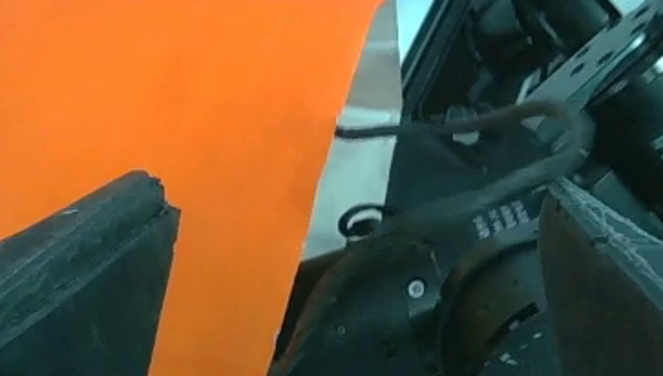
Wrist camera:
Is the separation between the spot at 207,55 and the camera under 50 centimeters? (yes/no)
yes

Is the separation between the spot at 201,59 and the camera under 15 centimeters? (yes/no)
no

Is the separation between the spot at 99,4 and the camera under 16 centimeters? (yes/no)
no

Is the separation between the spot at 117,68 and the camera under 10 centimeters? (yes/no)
no

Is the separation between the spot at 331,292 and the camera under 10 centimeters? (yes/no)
no

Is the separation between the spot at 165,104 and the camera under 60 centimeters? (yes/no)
yes

